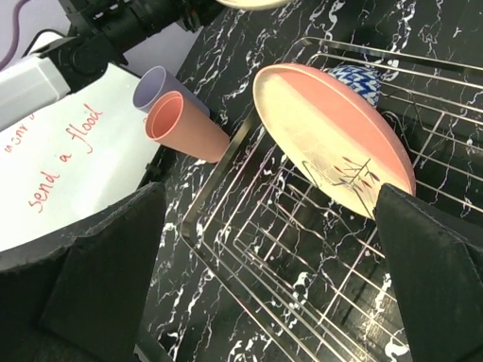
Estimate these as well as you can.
1. Looking at the picture, would you say the pink cup is left or right of the blue-white patterned bowl at pixel (x=360, y=78)?
left
2. Looking at the gripper camera image, is the pink cup narrower than 0.1 m? Reply YES or NO.
YES
